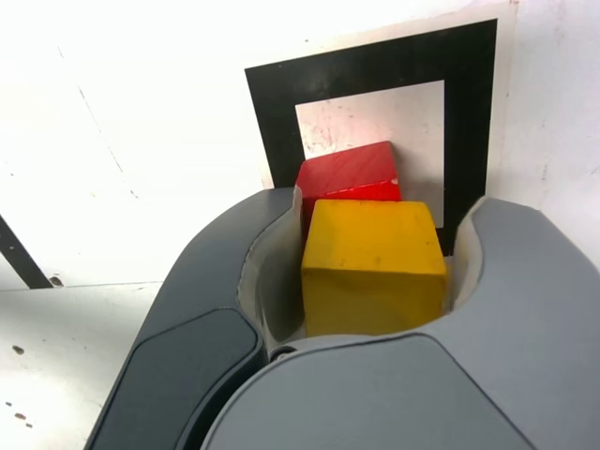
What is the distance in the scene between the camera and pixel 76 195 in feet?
0.66

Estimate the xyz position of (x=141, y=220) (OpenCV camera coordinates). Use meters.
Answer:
(-0.087, -0.003, 0.204)

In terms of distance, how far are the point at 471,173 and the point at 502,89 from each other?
37 millimetres

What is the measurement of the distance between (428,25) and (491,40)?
0.078 feet

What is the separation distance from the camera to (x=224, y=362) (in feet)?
0.21

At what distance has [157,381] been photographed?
0.06 m

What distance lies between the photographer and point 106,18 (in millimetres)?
149

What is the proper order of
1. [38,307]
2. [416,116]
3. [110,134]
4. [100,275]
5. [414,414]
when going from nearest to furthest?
[414,414]
[416,116]
[110,134]
[100,275]
[38,307]

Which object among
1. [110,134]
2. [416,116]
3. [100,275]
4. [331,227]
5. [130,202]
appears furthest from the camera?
[100,275]

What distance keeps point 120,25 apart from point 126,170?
0.222ft

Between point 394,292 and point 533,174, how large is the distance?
0.10 metres

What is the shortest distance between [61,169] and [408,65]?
0.587ft

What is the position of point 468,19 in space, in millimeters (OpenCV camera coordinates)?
(62, -75, 131)

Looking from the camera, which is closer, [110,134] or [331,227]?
[331,227]

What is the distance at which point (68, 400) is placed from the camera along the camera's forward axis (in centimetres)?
32.7

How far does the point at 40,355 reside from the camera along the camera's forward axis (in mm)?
293

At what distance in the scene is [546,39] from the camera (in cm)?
13.1

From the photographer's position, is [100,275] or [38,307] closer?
[100,275]

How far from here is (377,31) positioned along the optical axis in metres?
0.14

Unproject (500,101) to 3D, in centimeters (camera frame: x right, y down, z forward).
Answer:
(8.1, -4.9, 14.5)

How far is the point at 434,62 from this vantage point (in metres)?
0.14

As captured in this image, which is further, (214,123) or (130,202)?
(130,202)

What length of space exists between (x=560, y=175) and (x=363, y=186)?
0.307 ft
